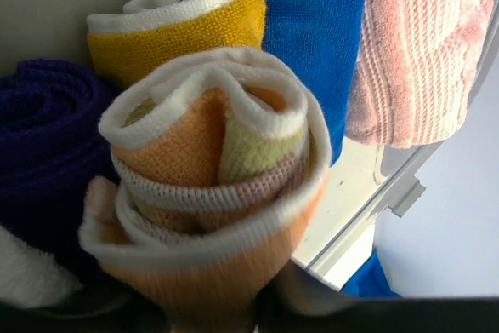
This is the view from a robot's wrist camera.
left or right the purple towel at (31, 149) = left
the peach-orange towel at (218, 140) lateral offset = right 0.4 cm
